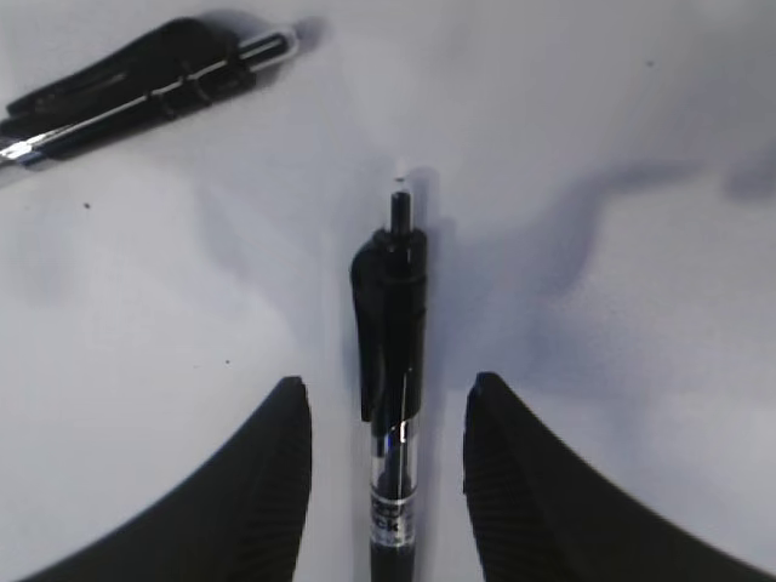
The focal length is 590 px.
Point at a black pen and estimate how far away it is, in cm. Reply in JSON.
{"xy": [391, 315], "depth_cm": 12.5}
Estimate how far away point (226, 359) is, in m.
0.145
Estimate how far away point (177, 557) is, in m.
0.063
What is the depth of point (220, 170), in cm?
12.6
